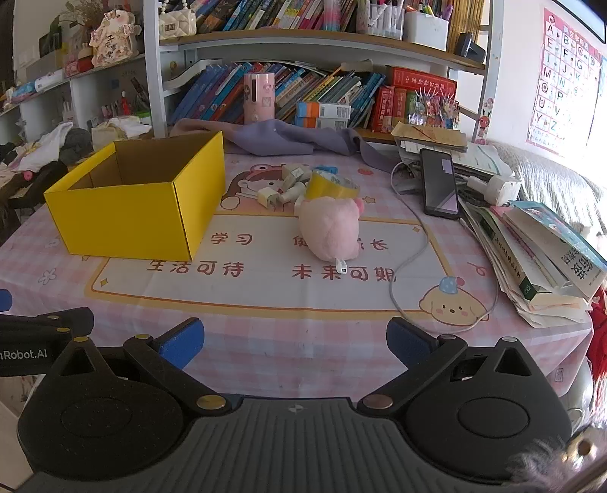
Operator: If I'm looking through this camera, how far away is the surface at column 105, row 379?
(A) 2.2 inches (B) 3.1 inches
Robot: A
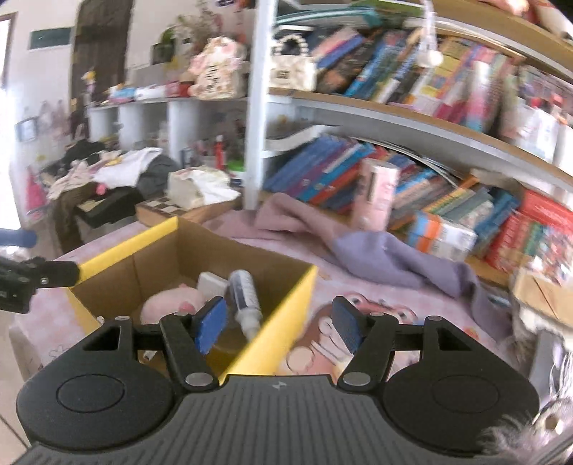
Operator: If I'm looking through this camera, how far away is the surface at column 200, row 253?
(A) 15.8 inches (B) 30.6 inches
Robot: A
